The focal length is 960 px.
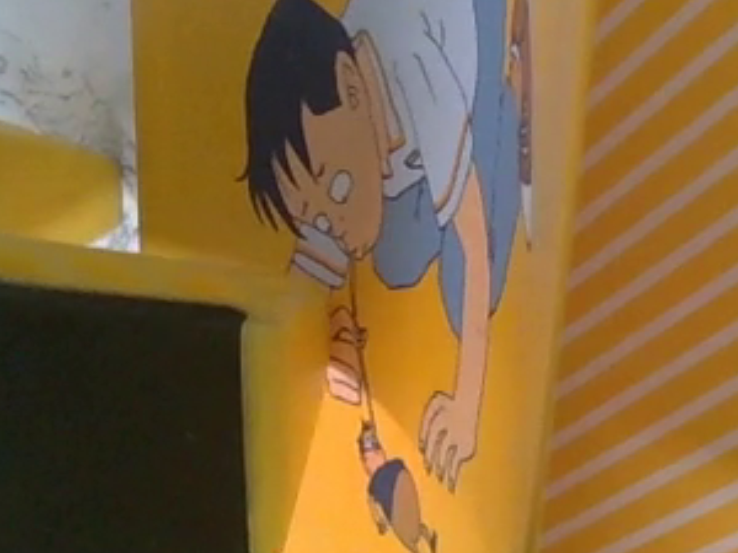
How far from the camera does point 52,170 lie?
0.529 ft

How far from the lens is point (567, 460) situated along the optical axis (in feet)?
0.417

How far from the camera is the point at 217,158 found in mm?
159

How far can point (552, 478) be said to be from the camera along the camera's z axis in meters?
0.129
